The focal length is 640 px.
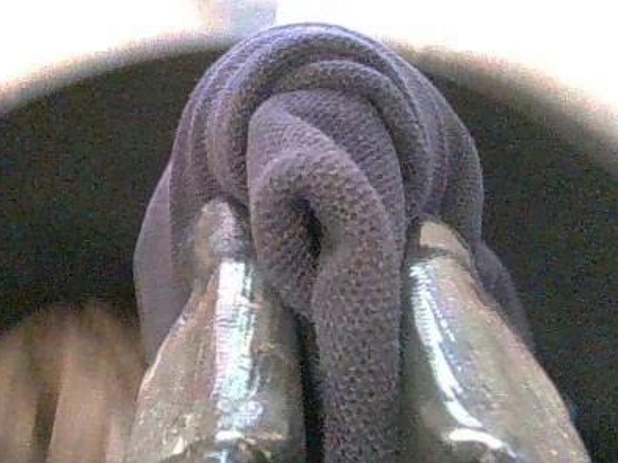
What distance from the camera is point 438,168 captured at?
9.0cm

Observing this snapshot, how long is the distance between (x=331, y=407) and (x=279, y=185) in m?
0.023

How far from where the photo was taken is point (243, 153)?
0.271 ft

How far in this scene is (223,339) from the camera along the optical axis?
0.063 m

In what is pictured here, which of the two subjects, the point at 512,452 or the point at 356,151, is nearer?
the point at 512,452

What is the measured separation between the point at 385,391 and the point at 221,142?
0.038 m

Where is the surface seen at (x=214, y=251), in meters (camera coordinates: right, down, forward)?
(-0.011, 0.002, 0.077)

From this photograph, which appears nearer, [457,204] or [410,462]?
[410,462]

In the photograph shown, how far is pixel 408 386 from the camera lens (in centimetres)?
6.4

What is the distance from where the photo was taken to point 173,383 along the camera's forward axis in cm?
6.4

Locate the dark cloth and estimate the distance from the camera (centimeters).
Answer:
[320,178], 6.6 centimeters

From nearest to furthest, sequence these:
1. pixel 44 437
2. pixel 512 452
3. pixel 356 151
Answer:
pixel 512 452
pixel 356 151
pixel 44 437

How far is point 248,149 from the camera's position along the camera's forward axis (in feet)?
0.266

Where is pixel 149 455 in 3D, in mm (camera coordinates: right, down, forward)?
(-15, 20, 59)

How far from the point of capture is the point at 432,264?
74 mm

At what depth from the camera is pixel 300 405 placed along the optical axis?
0.063 metres
